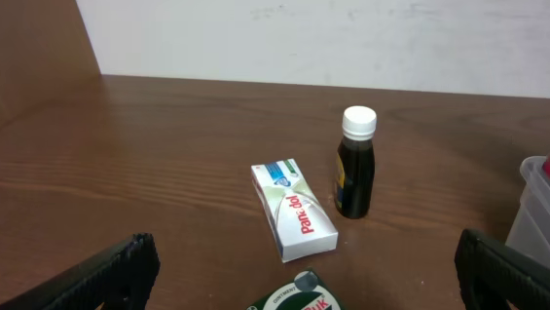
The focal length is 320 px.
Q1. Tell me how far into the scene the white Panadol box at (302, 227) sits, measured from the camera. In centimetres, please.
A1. Close to 27.6 cm.

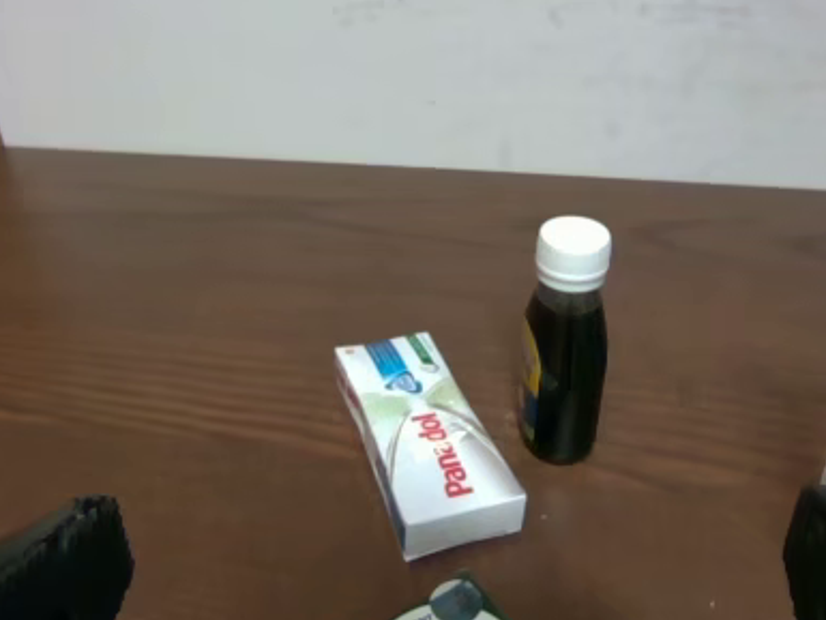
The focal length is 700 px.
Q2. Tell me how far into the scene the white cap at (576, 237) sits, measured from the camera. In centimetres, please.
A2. Close to 27.7 cm.

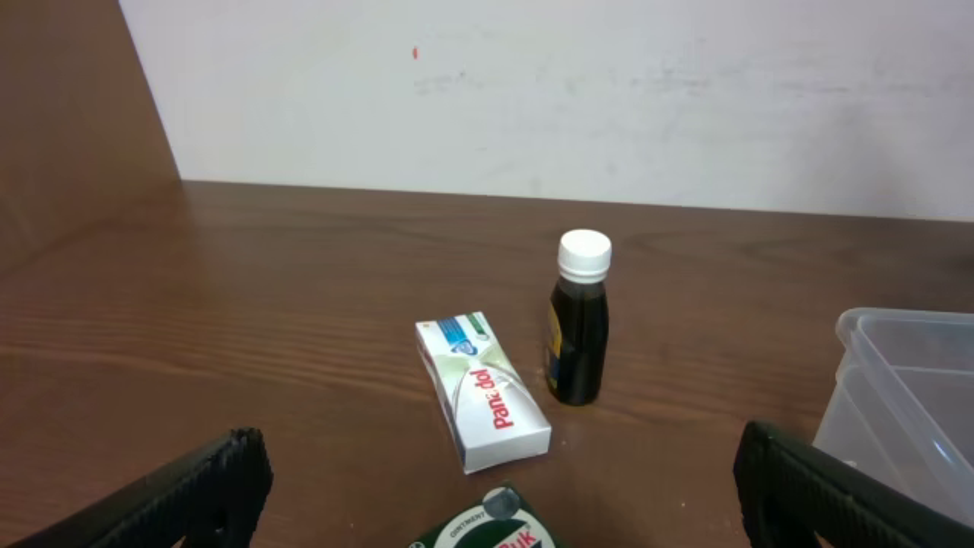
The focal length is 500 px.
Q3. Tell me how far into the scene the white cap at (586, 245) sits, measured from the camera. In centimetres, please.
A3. Close to 27.6 cm.

